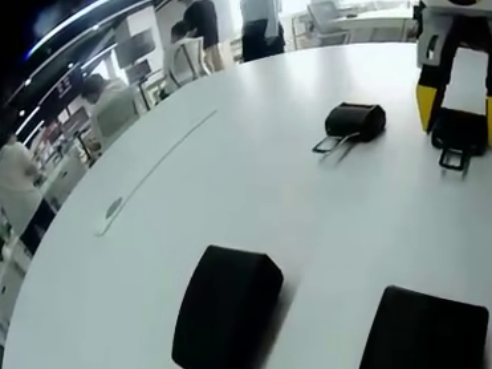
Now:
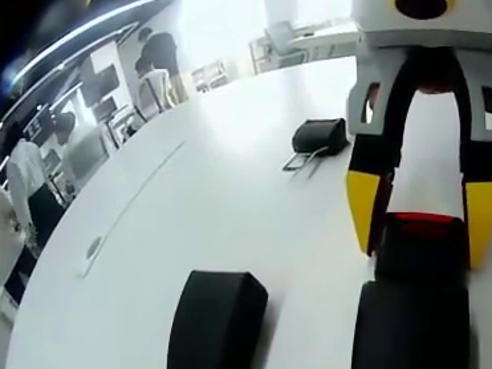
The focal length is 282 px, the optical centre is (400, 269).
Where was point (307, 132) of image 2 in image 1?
[340, 114]
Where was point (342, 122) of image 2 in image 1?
[377, 109]
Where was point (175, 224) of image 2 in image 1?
[197, 194]
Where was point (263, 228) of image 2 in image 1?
[286, 208]
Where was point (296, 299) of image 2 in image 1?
[312, 285]
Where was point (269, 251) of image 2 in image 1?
[290, 233]
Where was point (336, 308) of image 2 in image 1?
[351, 299]
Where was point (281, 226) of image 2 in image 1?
[305, 208]
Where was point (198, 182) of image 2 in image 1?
[224, 154]
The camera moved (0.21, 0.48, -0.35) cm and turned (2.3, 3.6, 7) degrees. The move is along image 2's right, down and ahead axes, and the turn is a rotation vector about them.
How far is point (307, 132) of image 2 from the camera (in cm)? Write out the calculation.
Match in image 1: (340, 114)
Lens distortion: too large to triangulate
Depth ~ 23.8 cm
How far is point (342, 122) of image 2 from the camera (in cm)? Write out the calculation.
Match in image 1: (377, 109)
Lens distortion: too large to triangulate
Depth ~ 24.8 cm
